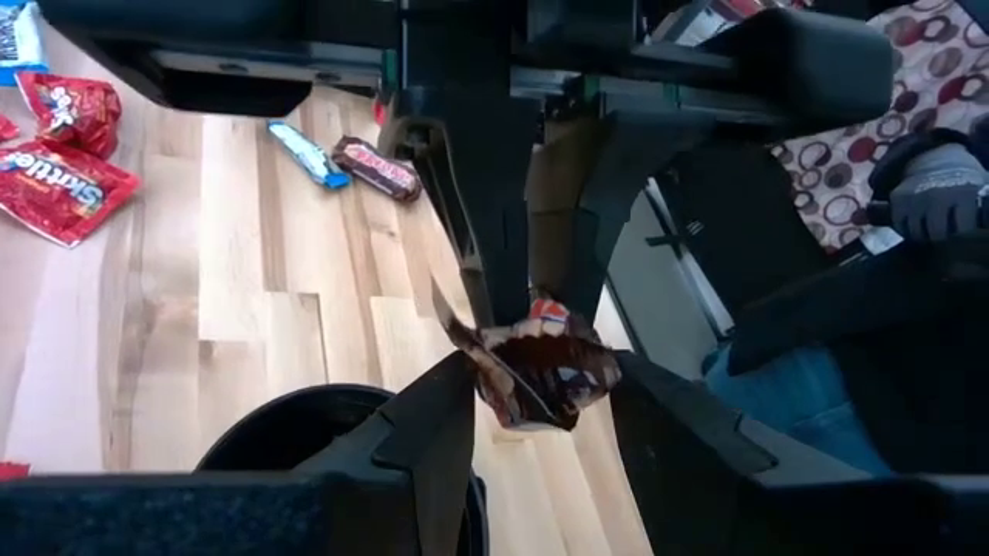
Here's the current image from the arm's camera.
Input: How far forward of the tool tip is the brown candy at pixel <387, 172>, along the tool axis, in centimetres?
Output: Roughly 42.9 centimetres.
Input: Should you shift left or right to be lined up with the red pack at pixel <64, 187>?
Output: Left, judging by the image.
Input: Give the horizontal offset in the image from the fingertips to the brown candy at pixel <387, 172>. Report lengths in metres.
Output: About 0.128 metres left.
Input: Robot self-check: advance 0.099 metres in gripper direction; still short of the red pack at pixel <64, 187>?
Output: Yes
